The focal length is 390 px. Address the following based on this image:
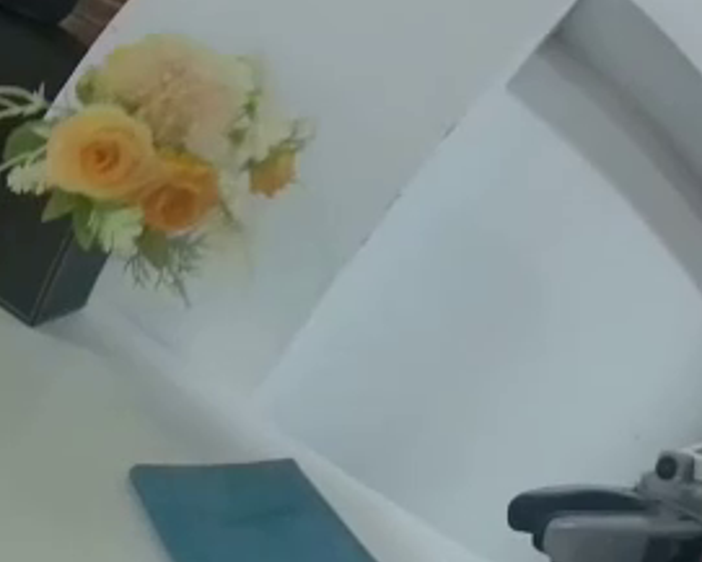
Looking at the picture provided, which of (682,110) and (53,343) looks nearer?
(53,343)

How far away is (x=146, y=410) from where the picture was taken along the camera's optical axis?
0.933 feet

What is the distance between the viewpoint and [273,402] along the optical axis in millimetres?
578

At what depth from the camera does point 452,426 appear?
1.877ft

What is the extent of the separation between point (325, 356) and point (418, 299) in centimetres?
16.3

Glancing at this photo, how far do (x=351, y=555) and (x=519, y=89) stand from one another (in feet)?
2.185

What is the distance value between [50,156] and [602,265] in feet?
2.209

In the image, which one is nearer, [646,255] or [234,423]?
[234,423]

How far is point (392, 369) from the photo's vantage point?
1.891 ft

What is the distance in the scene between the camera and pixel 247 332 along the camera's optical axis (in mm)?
406

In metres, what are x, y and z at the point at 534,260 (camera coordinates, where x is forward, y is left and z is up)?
(0.575, -0.279, 0.042)

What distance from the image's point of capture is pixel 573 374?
0.569m

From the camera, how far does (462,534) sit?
1.865 ft

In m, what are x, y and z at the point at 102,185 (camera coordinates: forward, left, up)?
(0.165, 0.109, 0.047)

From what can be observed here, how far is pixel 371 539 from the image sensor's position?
297 millimetres

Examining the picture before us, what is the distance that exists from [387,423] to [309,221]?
0.340 meters

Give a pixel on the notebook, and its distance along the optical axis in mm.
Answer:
(247,524), 225 mm
